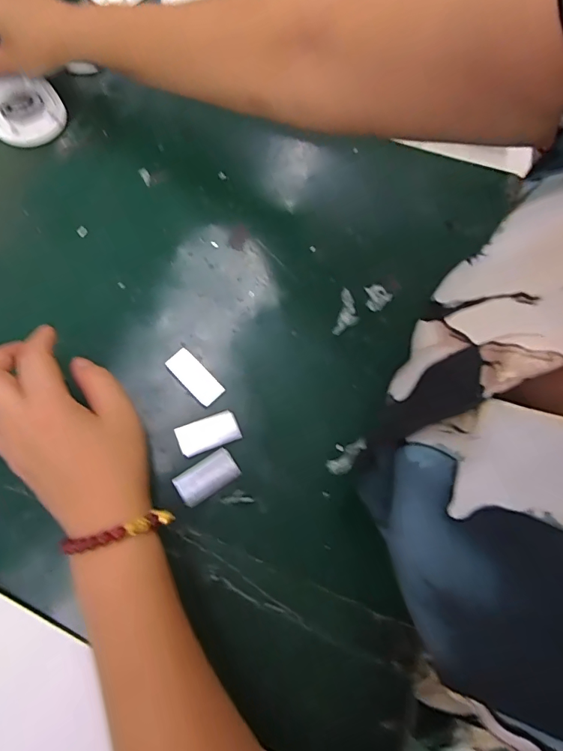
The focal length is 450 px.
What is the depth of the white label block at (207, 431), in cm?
32.4
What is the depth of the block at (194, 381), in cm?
33.8
